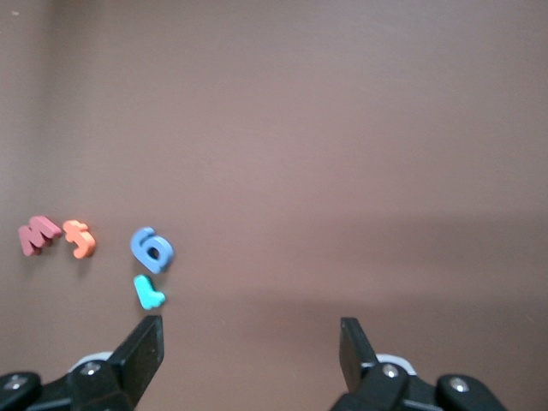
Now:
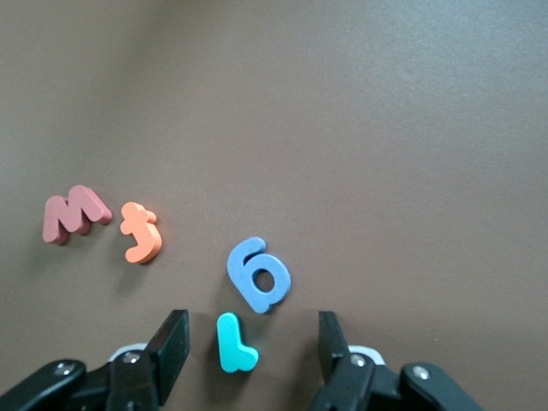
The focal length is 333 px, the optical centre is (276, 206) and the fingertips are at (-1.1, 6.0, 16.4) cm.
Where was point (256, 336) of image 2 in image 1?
[161, 285]
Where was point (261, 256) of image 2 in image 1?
[150, 239]
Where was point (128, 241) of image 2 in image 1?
[73, 246]
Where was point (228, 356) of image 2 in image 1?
[144, 300]
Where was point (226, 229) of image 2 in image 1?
[130, 225]
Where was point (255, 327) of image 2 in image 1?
[159, 280]
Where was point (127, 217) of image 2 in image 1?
[67, 231]
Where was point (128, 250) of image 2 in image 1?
[74, 251]
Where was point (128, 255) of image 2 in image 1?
[76, 254]
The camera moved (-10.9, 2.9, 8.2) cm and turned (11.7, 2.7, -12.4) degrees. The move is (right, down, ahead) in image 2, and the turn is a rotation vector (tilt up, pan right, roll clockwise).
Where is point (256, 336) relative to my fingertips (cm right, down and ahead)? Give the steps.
Match in image 1: (161, 285)
Lens distortion: small
Corrected for the turn = (161, 285) rotated by (-11.7, -2.7, 12.4) degrees = (112, 332)
Disparity in x = 112 - 256 = -144 px
Pixels from centre = 112 - 276 = -164 px
Depth = (focal length * move right - pixels from centre * move ahead) / disparity = (333 * (-10.9) - (-164) * 8.2) / (-144) = (-3629.7 - (-1344.8)) / (-144) = -2284.9 / (-144) = 15.9 cm
Right of the camera = (x - centre x) * depth / focal length = (256 - 276) * 15.9 / 333 = -1.0 cm
Down from the camera = (y - centre y) * depth / focal length = (336 - 206) * 15.9 / 333 = 6.2 cm
Offset = (right, down, depth) - fingertips = (-1.0, 6.2, 15.9) - (-1.1, 6.0, 16.4) = (0.1, 0.2, -0.5) cm
Between the fingers? yes
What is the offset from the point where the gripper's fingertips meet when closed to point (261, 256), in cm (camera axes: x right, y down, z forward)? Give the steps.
Match in image 1: (150, 239)
Lens distortion: small
Corrected for the turn = (150, 239) rotated by (-11.7, -2.7, 12.4) degrees = (115, 279)
Disparity in x = 115 - 261 = -146 px
Pixels from centre = 115 - 276 = -161 px
Depth = (focal length * move right - pixels from centre * move ahead) / disparity = (333 * (-10.9) - (-161) * 8.2) / (-146) = (-3629.7 - (-1320.2)) / (-146) = -2309.5 / (-146) = 15.8 cm
Right of the camera = (x - centre x) * depth / focal length = (261 - 276) * 15.8 / 333 = -0.7 cm
Down from the camera = (y - centre y) * depth / focal length = (256 - 206) * 15.8 / 333 = 2.4 cm
Offset = (right, down, depth) - fingertips = (-0.7, 2.4, 15.8) - (-1.1, 6.0, 16.4) = (0.4, -3.6, -0.6) cm
Between the fingers? no
